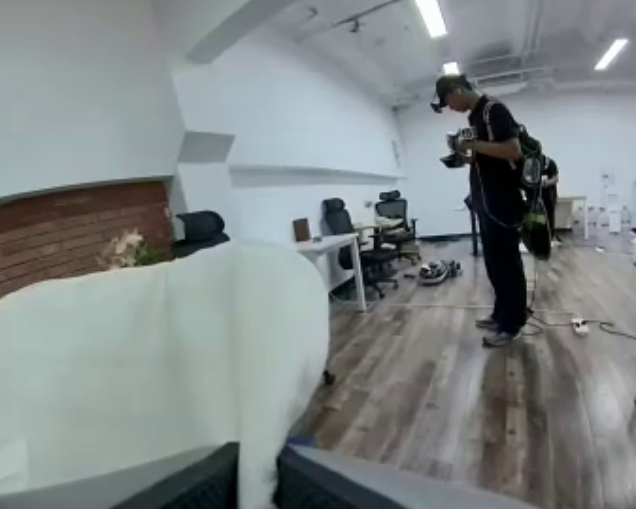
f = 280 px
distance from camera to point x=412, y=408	4.3 ft
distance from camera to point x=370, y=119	15.7 ft
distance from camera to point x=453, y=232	18.8 ft
